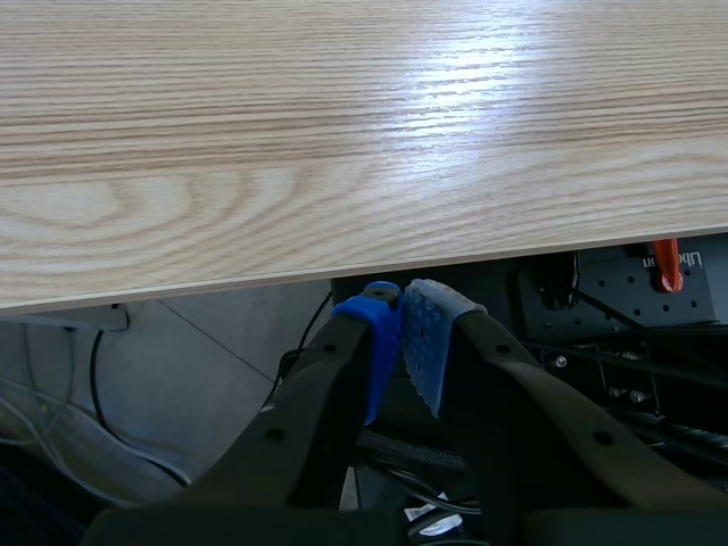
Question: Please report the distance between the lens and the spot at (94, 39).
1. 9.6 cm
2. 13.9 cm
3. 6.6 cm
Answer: 2

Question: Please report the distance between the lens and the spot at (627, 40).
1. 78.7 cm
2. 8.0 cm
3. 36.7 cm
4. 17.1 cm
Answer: 4

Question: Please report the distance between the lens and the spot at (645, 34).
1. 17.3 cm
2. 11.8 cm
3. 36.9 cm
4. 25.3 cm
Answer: 1

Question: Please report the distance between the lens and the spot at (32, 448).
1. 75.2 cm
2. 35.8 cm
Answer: 1

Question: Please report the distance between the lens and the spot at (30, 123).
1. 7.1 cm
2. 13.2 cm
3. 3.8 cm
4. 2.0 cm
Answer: 2

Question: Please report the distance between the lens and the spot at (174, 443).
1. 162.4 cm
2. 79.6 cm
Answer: 2

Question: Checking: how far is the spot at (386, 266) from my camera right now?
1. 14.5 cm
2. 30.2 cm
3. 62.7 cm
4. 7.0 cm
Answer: 1

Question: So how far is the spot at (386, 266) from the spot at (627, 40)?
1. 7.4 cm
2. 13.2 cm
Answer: 2

